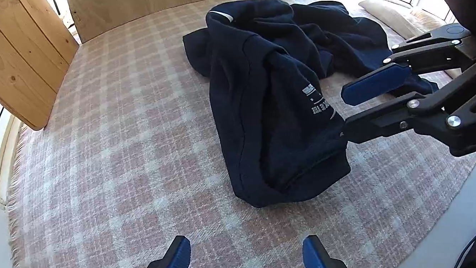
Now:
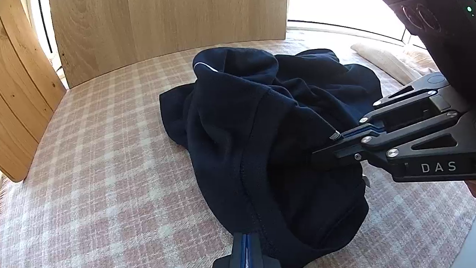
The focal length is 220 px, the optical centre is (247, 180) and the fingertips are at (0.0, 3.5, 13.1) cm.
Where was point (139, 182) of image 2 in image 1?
[170, 109]
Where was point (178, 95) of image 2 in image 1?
[201, 36]
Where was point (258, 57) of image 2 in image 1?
[274, 5]
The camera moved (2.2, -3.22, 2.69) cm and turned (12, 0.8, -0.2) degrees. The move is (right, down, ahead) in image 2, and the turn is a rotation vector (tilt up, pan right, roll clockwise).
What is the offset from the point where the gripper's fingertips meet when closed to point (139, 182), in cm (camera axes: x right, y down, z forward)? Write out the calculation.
Match in image 1: (170, 109)
Lens distortion: too large to triangulate
Depth by eye ≈ 19.9 cm
Right of the camera ≈ -10.7 cm
Down from the camera ≈ 0.2 cm
Offset = (right, down, depth) - fingertips = (-10.7, 0.2, 19.9) - (0.0, 3.5, 13.1) = (-10.7, -3.3, 6.8) cm
Would the fingertips close on that exact spot? no
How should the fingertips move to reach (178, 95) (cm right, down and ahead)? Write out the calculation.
Match in image 1: (201, 36)
Lens distortion: noticeable, but triangulation still works here
With the camera's turn undone = (201, 36) rotated by (-12, -0.8, 0.2) degrees = (203, 94)
Parallax in x = 203 - 178 = 25 px
Pixels from centre = 203 - 247 = -44 px
Depth = (focal length · move right - pixels from centre · move ahead) / parallax = (220 · 2.2 - (-44) · 2.69) / 25 = (484 - (-118.36)) / 25 = 602.36 / 25 = 24.1 cm
Right of the camera ≈ -8.2 cm
Down from the camera ≈ -10.3 cm
Offset = (right, down, depth) - fingertips = (-8.2, -10.3, 24.1) - (0.0, 3.5, 13.1) = (-8.2, -13.8, 11.0) cm
Would the fingertips close on that exact spot? no
